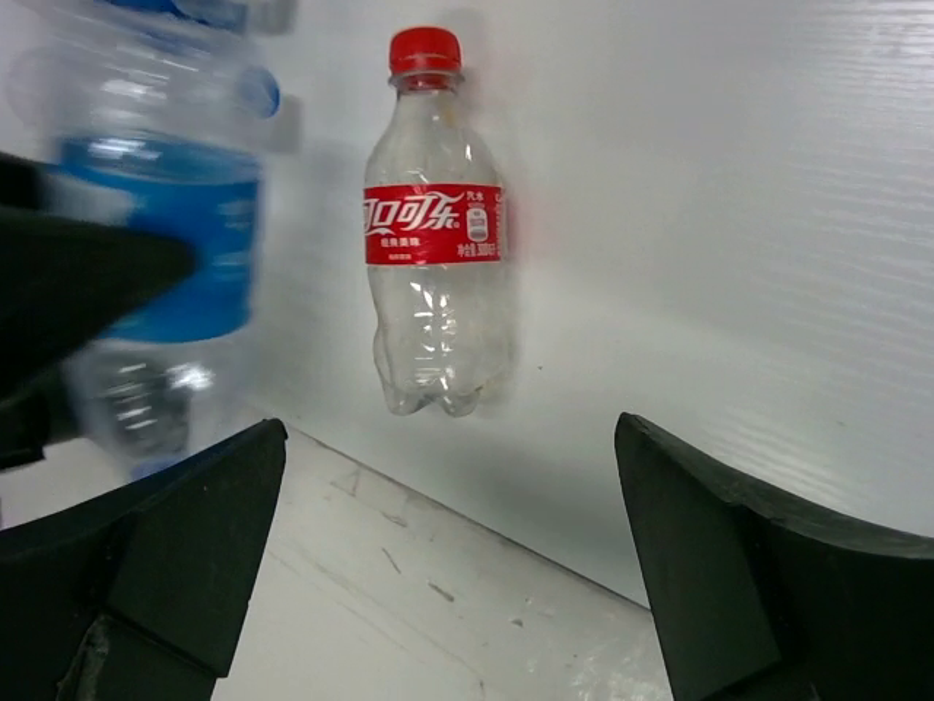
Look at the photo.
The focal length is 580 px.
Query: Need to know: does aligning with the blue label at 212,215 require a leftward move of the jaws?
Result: Yes.
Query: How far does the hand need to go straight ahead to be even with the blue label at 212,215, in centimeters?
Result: Around 9cm.
